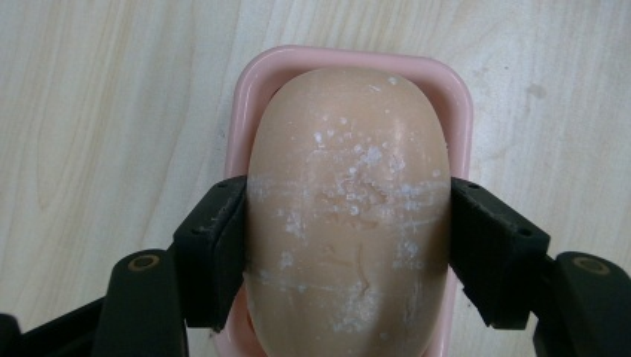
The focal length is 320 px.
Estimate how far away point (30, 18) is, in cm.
15.2
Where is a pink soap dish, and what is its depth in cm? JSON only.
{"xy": [283, 63], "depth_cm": 11.8}
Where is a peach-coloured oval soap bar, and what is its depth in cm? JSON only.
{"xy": [348, 182], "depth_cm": 7.4}
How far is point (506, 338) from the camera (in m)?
0.144
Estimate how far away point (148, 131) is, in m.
0.150
